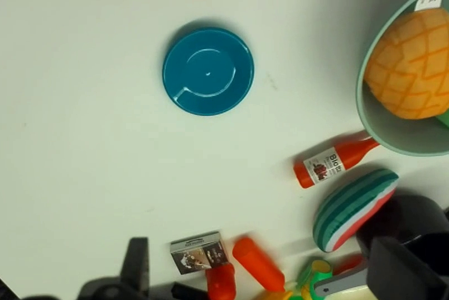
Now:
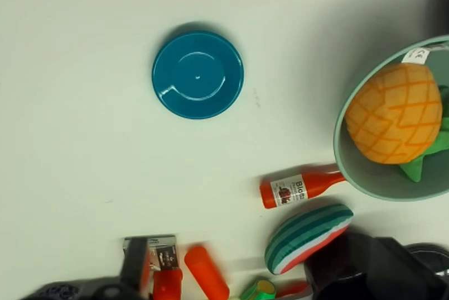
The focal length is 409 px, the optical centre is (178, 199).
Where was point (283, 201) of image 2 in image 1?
[320, 177]
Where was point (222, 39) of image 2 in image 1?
[225, 31]
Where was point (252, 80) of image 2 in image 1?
[264, 64]
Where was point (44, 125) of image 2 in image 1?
[74, 150]
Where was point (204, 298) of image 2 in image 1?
[260, 288]
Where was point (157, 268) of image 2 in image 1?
[207, 266]
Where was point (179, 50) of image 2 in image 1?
[185, 51]
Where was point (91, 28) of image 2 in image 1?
[97, 50]
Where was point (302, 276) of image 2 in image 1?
[357, 249]
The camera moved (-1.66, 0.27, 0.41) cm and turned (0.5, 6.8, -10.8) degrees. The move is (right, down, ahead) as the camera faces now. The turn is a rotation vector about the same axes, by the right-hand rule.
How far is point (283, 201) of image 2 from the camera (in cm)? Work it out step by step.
In image 1: (320, 177)
Lens distortion: small
With the camera's turn undone = (320, 177) rotated by (-0.5, -6.8, 10.8) degrees = (269, 203)
Shift in x = 269 - 283 = -14 px
Pixels from centre = 269 - 178 = 91 px
Depth = (focal length · move right - pixels from centre · move ahead) / shift = (409 · (-1.66) - 91 · 0.41) / (-14) = (-678.94 - 37.31) / (-14) = -716.25 / (-14) = 51.2 cm
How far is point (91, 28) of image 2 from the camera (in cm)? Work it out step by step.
In image 1: (97, 50)
Lens distortion: small
With the camera's turn undone = (97, 50) rotated by (-0.5, -6.8, 10.8) degrees = (76, 33)
Shift in x = 76 - 91 = -15 px
Pixels from centre = 76 - 178 = -102 px
Depth = (focal length · move right - pixels from centre · move ahead) / shift = (409 · (-1.66) - (-102) · 0.41) / (-15) = (-678.94 - (-41.82)) / (-15) = -637.12 / (-15) = 42.5 cm
